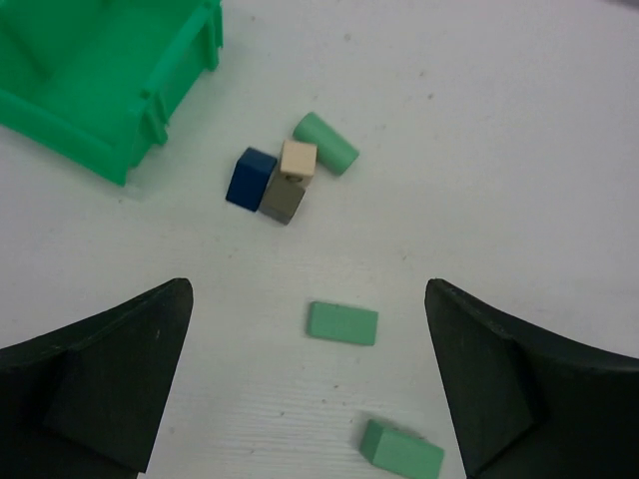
Question: Looking from the gripper camera, is the bright green plastic bin at pixel (x=91, y=91) or the grey block at pixel (x=284, y=200) the one farther from the fingertips?
Answer: bright green plastic bin

Question: Is it the pale green cylinder or the flat green block at pixel (x=342, y=322) that is farther from the gripper's fingertips?
Answer: pale green cylinder

Question: As pictured, are the gripper fingers to the left or the right of the dark blue block at pixel (x=250, y=177)?
Answer: right

Question: To place the bright green plastic bin at pixel (x=91, y=91) at the beige block at pixel (x=299, y=160), which direction across the image would it travel, left or right?
Answer: right

